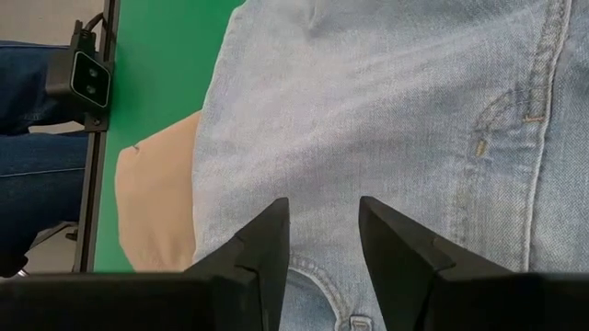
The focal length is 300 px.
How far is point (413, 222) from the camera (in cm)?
8.1
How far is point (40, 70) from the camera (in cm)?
49.7
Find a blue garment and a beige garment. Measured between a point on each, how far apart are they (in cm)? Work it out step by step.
Blue garment: pixel (41, 156), depth ≈ 45.9 cm
Beige garment: pixel (154, 165), depth ≈ 27.5 cm
Offset in the image plane ≈ 26.5 cm
Depth offset = 45.9 − 27.5 = 18.4 cm
Straight-line distance = √(offset in the image plane² + depth offset²) = √(26.5² + 18.4²) = 32.3 cm
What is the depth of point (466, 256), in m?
0.063
